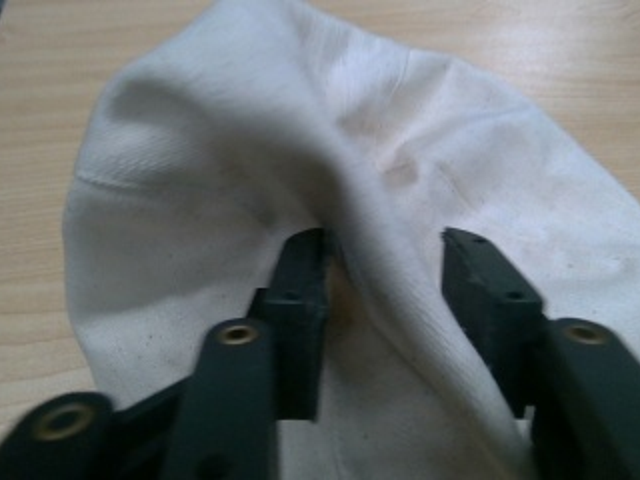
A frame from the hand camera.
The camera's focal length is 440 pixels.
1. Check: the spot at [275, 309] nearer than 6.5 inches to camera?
yes
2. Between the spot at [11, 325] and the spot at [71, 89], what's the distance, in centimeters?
roughly 13 centimeters
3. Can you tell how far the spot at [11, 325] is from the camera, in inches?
roughly 7 inches
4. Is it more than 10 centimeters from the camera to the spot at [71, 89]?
yes
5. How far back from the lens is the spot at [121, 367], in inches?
roughly 6 inches
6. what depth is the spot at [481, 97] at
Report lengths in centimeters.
roughly 21 centimeters
